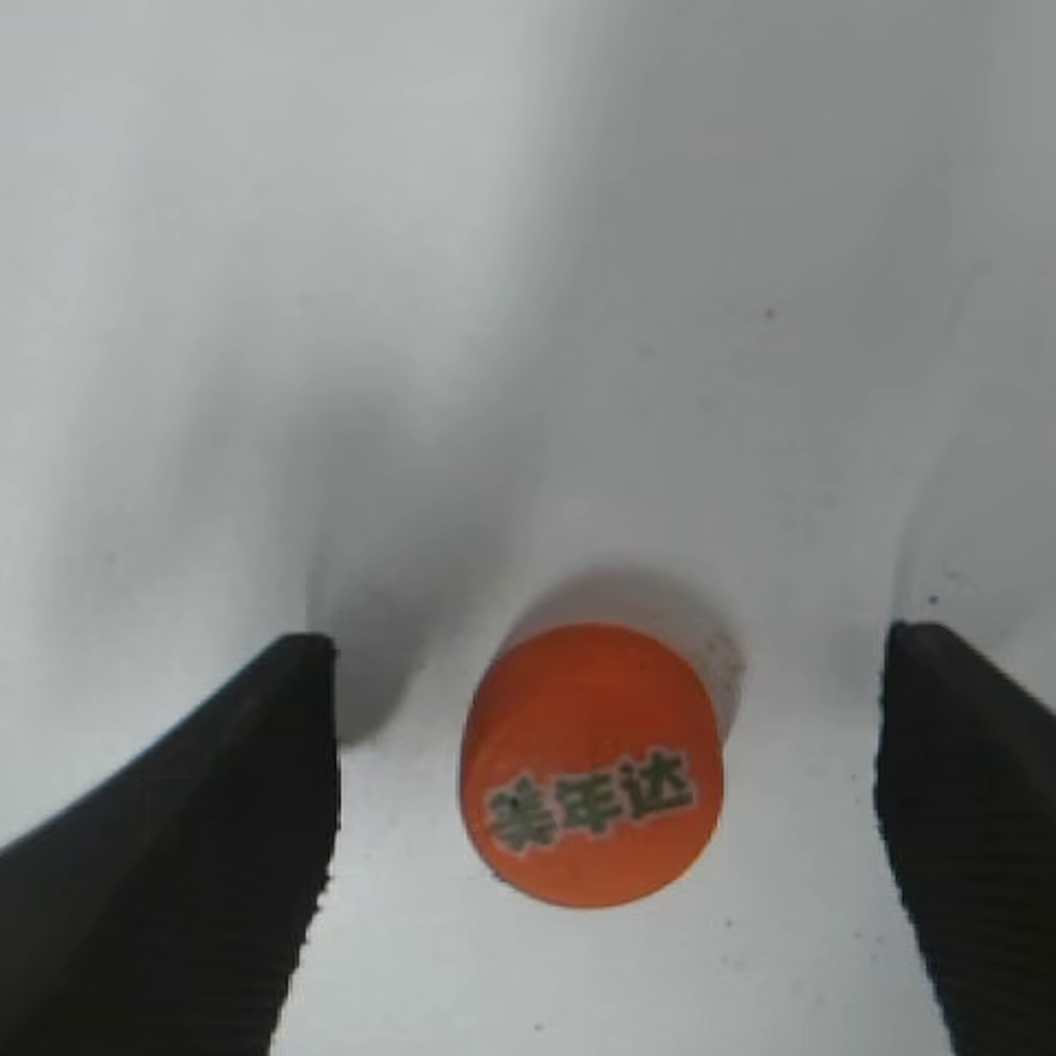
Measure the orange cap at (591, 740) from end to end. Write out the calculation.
Real span ~ 2.8 cm
Edge pixels: (591, 625), (591, 907)
Span in pixels = 907 - 625 = 282 px
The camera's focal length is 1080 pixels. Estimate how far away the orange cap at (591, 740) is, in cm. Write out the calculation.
Depth = focal length * real span / span in pixels = 1080 * 2.8 / 282 = 10.7 cm
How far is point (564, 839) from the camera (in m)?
0.109
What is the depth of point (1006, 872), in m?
0.089
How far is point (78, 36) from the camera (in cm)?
10.2
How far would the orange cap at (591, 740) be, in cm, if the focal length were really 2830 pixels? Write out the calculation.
Depth = focal length * real span / span in pixels = 2830 * 2.8 / 282 = 28.1 cm
